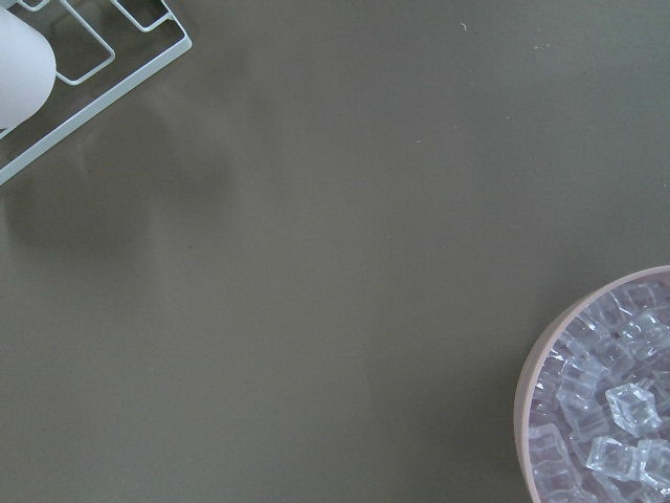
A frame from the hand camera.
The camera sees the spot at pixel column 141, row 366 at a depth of 37.5 centimeters.
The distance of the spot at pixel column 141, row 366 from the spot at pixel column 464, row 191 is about 28.5 centimeters.
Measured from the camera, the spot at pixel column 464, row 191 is 38.4 centimeters away.
